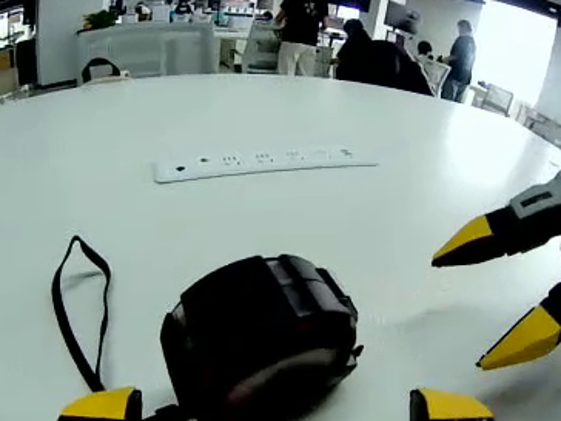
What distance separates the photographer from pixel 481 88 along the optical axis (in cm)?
443.4

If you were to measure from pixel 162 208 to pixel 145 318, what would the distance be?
4.92 inches

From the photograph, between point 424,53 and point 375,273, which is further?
point 424,53

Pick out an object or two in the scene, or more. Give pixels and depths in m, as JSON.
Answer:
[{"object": "black tape measure", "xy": [259, 341], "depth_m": 0.103}]

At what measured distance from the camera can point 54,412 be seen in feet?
0.397

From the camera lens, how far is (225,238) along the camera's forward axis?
0.265m

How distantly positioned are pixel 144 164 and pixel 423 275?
0.321 meters

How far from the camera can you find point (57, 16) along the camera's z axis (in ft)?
10.836

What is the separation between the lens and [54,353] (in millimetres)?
151

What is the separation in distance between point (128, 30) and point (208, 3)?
5283 mm

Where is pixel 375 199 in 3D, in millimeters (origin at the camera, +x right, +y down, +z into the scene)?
(106, -13, 355)

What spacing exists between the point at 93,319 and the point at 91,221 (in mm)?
113

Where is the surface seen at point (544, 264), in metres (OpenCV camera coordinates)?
(0.327, 0.057, 0.301)

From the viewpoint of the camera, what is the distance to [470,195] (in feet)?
1.376

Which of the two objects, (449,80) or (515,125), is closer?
(515,125)

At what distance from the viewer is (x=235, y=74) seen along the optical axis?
2.878 ft

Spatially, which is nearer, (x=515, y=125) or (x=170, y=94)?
(x=170, y=94)

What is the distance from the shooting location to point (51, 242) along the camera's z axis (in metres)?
0.230
